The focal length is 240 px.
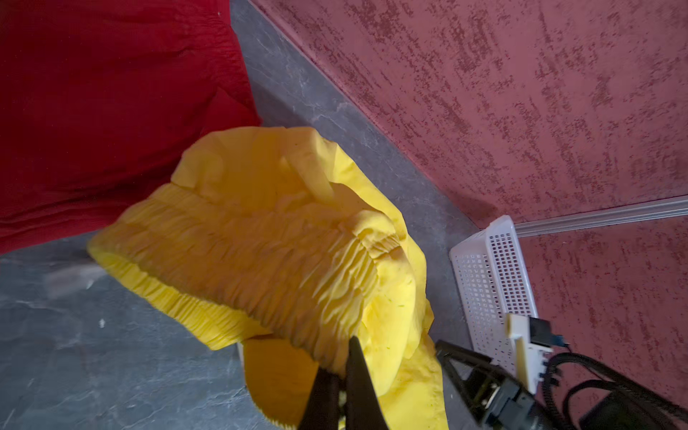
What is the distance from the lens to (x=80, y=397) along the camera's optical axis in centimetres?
16.7

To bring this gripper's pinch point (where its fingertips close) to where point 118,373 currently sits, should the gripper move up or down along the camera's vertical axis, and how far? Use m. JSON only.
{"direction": "down", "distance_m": 0.062}

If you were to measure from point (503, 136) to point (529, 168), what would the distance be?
0.443 ft

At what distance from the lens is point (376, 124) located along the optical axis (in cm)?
53.0

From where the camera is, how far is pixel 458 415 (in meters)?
0.494

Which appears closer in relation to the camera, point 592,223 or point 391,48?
point 391,48

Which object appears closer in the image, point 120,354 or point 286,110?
point 120,354

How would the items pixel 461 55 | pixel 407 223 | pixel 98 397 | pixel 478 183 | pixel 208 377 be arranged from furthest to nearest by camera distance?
pixel 478 183 > pixel 407 223 > pixel 461 55 > pixel 208 377 > pixel 98 397

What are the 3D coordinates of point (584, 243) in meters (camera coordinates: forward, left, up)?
(0.690, -0.695, -0.081)

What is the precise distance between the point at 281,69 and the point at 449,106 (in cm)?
31.2

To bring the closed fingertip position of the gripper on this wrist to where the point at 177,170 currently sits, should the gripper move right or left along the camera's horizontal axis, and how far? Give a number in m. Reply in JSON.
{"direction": "left", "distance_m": 0.090}

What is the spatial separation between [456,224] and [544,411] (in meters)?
0.446

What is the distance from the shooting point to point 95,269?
185mm

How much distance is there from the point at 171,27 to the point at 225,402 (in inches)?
12.64

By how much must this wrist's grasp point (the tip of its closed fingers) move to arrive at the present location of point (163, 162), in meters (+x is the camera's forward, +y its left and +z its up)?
(0.107, 0.148, 0.091)

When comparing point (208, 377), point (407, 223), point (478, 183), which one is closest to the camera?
point (208, 377)

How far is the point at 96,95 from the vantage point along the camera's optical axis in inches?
6.83

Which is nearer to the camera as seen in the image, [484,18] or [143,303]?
[143,303]

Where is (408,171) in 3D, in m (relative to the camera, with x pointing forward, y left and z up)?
(0.558, -0.155, 0.091)

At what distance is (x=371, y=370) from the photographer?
126mm

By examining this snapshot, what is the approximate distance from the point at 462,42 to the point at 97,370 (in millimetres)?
532

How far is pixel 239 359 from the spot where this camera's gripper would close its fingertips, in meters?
0.196

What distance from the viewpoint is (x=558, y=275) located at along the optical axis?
70.8cm

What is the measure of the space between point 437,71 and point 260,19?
288 mm

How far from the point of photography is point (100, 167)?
0.170m

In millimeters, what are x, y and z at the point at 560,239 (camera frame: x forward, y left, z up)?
(732, -666, -76)

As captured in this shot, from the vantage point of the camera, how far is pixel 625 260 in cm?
62.0
